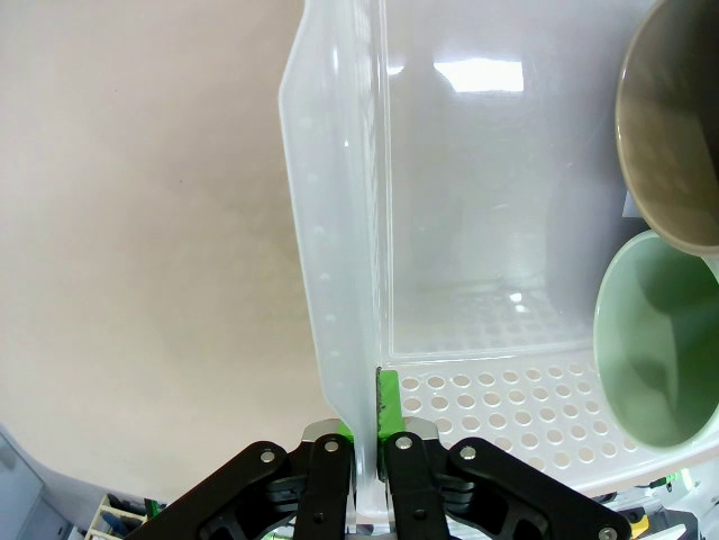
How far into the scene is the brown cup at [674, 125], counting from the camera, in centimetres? 13.1 cm
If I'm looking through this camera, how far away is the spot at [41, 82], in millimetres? 138 mm
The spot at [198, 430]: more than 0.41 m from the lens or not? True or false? false
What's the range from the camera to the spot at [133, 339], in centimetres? 21.8 cm
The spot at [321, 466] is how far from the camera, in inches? 3.6 in
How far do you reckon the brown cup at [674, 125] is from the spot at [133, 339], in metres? 0.306 m
